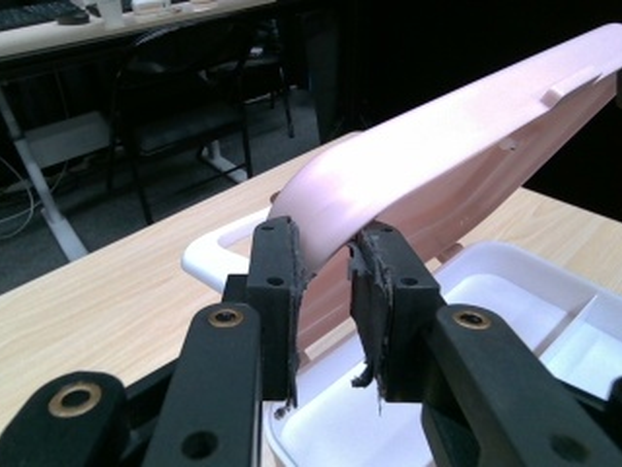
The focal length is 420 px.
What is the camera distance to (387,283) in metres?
0.077

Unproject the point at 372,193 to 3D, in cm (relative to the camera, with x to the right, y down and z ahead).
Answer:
(1.3, -0.9, 9.4)

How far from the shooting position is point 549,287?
0.294m

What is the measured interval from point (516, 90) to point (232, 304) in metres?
0.130

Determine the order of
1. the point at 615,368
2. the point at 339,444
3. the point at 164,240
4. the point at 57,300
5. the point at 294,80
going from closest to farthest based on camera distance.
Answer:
the point at 339,444 → the point at 615,368 → the point at 57,300 → the point at 164,240 → the point at 294,80

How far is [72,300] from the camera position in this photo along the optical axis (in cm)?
45.5

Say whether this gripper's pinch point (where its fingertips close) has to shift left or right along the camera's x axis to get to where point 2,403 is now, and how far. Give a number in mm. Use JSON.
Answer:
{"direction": "left", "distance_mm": 276}

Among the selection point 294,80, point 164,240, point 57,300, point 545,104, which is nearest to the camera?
point 545,104

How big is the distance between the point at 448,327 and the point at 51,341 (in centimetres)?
45.3

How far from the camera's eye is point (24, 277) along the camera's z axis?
1.440 metres

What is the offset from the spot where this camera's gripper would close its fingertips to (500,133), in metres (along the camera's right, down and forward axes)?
(0.050, -0.036, 0.007)

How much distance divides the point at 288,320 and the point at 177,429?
0.031 meters

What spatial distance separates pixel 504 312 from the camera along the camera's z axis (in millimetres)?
293

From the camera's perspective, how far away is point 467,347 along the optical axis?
64 mm

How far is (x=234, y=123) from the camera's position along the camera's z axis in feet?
4.743

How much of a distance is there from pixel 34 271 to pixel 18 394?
1325 millimetres

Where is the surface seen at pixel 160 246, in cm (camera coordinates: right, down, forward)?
(-19.3, 1.6, 53.0)

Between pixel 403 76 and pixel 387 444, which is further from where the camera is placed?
pixel 403 76

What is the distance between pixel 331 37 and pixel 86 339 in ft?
4.352

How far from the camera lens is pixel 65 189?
6.217 ft

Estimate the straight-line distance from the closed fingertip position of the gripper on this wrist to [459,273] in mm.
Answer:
224

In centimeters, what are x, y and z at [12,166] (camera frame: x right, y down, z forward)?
(-128.2, -28.8, 173.1)

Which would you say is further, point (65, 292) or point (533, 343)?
point (65, 292)

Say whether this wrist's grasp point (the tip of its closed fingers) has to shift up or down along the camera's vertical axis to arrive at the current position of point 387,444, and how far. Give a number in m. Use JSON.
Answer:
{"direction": "down", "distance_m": 0.104}

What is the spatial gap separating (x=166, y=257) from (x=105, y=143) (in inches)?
53.95

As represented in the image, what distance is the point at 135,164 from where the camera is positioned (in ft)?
4.272

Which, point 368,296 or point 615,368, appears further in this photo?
point 615,368
